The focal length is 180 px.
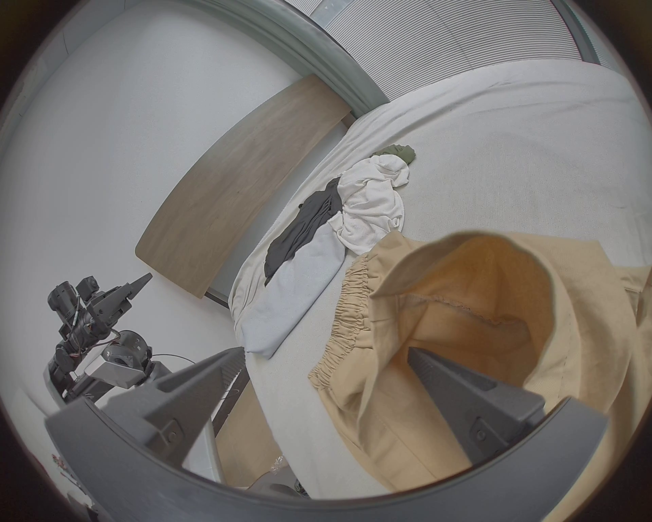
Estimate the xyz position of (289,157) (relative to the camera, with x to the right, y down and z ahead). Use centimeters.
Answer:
(-19.1, -55.7, 85.3)

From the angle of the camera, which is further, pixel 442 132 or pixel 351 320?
pixel 442 132

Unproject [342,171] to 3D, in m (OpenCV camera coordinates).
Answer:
(0.062, -0.323, 0.588)

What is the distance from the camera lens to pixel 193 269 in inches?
26.88

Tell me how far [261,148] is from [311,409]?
1018 mm

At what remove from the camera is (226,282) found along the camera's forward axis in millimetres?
815

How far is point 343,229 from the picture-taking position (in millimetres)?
340

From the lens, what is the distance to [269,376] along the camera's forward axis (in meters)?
0.286

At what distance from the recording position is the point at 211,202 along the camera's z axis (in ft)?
2.278

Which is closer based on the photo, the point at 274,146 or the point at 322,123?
the point at 274,146

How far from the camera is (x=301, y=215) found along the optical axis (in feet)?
1.613

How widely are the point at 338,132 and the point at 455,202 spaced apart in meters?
1.222

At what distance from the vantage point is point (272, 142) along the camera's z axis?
31.41 inches

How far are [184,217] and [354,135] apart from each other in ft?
3.009

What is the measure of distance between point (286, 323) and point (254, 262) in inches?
17.69

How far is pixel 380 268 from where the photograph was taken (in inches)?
6.77

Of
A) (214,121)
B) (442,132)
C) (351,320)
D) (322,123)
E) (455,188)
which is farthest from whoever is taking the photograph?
(322,123)

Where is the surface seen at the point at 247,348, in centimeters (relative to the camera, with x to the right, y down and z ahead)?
(-15.7, 17.5, 31.5)

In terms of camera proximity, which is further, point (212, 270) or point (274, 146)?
point (274, 146)

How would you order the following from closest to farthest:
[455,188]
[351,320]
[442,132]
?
1. [351,320]
2. [455,188]
3. [442,132]

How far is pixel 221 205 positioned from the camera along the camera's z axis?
72.0 centimetres

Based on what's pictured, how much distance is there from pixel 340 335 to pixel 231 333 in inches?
37.51

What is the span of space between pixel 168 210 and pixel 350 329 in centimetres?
89.6
